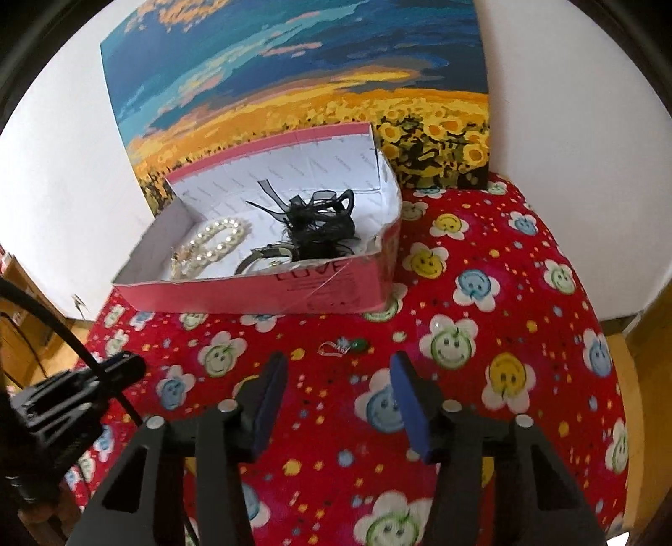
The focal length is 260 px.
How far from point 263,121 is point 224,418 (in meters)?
0.286

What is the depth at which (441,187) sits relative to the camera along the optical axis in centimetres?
26.3

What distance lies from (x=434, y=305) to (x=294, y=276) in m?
0.095

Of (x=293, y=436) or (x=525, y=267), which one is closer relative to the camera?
(x=293, y=436)

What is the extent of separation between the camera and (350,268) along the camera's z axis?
0.143 metres

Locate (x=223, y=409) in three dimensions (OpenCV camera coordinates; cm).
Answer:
(-3.7, 3.8, 7.1)

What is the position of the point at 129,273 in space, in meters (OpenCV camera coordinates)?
(-0.235, -0.021, 0.221)

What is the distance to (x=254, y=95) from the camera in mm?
211

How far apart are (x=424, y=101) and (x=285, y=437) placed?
1.018 feet

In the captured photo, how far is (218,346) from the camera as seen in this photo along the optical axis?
0.587ft

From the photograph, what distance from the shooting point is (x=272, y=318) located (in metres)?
0.187

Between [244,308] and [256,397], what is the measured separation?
11.5 centimetres

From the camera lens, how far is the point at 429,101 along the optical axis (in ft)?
0.650

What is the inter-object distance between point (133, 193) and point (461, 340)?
57.2 cm

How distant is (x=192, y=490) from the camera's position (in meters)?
0.108

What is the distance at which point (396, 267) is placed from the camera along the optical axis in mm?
196

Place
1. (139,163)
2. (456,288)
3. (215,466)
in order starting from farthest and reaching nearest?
(139,163) > (456,288) > (215,466)

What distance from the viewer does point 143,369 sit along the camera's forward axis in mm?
143

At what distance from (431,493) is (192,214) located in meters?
0.401

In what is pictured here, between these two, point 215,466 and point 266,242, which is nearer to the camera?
point 215,466

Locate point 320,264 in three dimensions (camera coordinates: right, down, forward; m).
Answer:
(-0.009, -0.015, 0.141)

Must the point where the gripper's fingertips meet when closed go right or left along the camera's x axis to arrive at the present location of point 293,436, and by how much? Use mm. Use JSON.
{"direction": "left", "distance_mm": 26}

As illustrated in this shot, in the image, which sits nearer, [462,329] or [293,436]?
[293,436]

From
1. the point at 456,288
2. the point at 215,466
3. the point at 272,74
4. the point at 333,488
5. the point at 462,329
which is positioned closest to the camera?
the point at 215,466

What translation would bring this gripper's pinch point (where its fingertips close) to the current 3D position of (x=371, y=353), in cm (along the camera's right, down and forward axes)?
(2.0, 0.2, 2.6)

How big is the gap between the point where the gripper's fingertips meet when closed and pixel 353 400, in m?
0.029

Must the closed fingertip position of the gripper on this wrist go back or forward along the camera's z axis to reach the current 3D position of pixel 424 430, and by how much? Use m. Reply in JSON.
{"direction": "back", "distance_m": 0.062}
